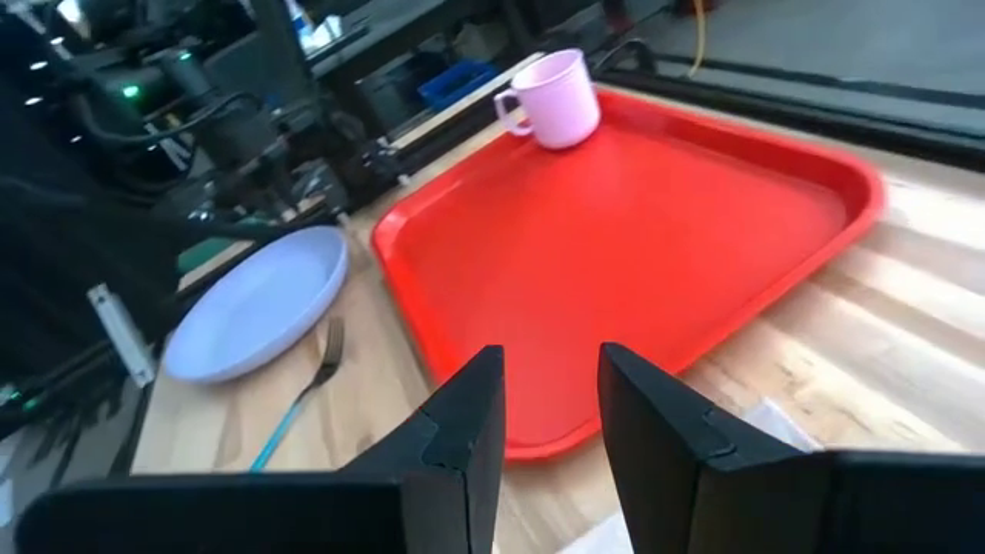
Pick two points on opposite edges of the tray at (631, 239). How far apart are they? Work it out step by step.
Physical size ≈ 35.9 cm
Edges: (429, 368), (754, 129)
Size in pixels = √((754 - 429)² + (368 - 129)²) = 403 px
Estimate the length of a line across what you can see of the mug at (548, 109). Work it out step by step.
Physical size ≈ 11.0 cm
Edges: (533, 63), (561, 148)
Size in pixels = √((561 - 533)² + (148 - 63)²) = 89 px
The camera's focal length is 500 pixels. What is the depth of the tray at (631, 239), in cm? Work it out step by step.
Distance from the camera = focal length · physical size / size in pixels = 500 · 35.9 / 403 = 44.5 cm
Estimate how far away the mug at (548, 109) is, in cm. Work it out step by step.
Distance from the camera = focal length · physical size / size in pixels = 500 · 11.0 / 89 = 61.8 cm
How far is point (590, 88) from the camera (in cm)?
59.9
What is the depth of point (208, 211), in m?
0.698
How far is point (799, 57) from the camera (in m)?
2.437
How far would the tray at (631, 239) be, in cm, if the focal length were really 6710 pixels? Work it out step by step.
Distance from the camera = focal length · physical size / size in pixels = 6710 · 35.9 / 403 = 597.7 cm
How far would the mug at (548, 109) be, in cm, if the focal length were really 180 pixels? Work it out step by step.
Distance from the camera = focal length · physical size / size in pixels = 180 · 11.0 / 89 = 22.2 cm
